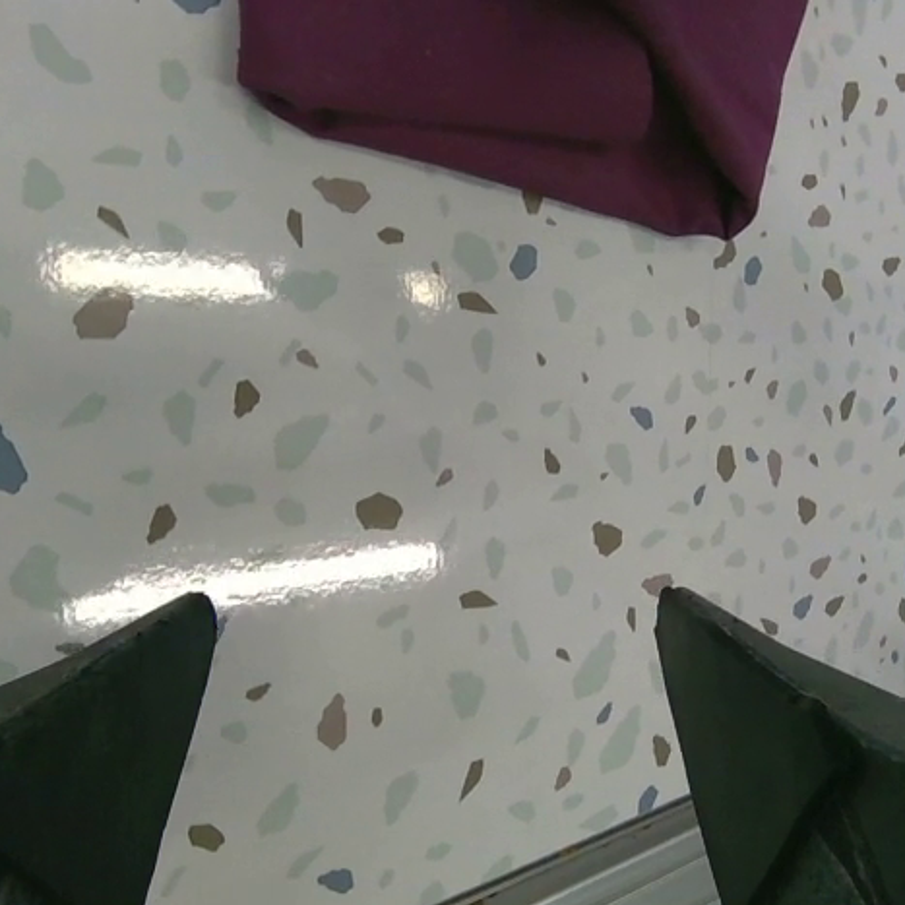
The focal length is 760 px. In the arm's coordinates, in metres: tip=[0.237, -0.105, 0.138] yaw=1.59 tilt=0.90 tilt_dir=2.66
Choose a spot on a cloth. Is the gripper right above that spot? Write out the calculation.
Cloth: at (617, 107)
Spot straight below the gripper: (250, 515)
Gap right in the picture ≈ 0.129 m
Gap up in the picture ≈ 0.151 m
Picture right, in the arm's axes = (cos(yaw), sin(yaw)) = (cos(1.59), sin(1.59)) = (-0.019, 1.000)
Picture up, in the arm's axes = (-sin(yaw), cos(yaw)) = (-1.000, -0.019)
Move = gap right × picture right + gap up × picture up = 0.129 × (-0.019, 1.000) + 0.151 × (-1.000, -0.019) = (-0.153, 0.126) m
New position = tip + move = (0.237, -0.105) + (-0.153, 0.126) = (0.084, 0.021) m
Distance to move = √((-0.153)² + 0.126²) = 0.198 m
Lined up (within 0.02 m)? 0.198 ≥ 0.02, so no
